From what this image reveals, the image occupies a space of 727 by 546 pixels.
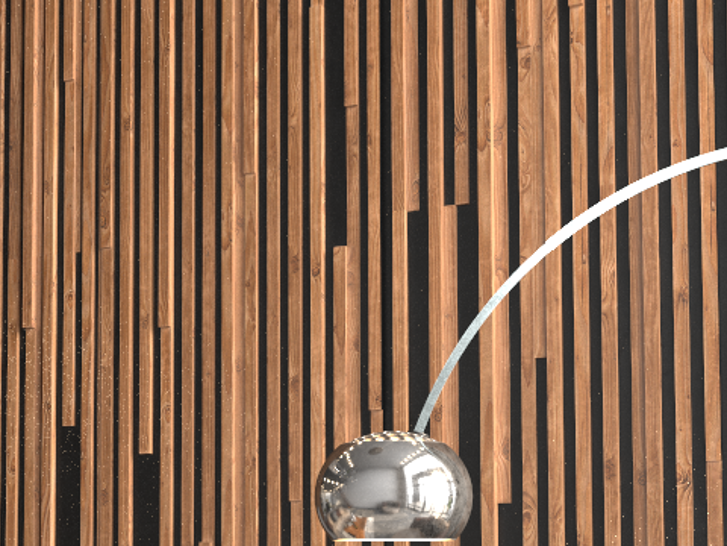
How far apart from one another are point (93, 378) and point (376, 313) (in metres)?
1.14

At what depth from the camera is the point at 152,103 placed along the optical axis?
4984 mm

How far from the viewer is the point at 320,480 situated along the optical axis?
2641mm

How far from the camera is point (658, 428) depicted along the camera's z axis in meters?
4.08

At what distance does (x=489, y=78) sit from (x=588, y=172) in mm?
453

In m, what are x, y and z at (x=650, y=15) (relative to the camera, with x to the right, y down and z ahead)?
(0.87, -0.77, 4.35)

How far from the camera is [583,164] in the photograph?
434 centimetres

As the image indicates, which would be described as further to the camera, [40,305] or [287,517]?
[40,305]

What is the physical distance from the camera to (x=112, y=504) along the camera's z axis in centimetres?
474

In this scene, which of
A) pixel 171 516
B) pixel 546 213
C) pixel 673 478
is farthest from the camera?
pixel 171 516

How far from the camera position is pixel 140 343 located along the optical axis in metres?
4.80

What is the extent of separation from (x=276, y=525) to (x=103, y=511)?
0.70 m

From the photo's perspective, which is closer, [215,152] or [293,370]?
[293,370]

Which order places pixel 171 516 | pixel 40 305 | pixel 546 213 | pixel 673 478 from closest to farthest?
pixel 673 478 → pixel 546 213 → pixel 171 516 → pixel 40 305

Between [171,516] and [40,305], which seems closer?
[171,516]

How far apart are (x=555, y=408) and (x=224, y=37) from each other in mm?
1806

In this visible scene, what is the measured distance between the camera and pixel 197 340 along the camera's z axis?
15.6 feet

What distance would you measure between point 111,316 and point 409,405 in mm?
1212

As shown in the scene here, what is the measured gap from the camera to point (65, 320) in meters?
4.94

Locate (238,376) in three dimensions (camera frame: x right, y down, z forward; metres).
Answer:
(-0.44, 0.36, 4.65)

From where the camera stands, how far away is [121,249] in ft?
16.1

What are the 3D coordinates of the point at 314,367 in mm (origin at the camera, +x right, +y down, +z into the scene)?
(-166, 320, 4525)

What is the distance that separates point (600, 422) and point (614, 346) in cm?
24
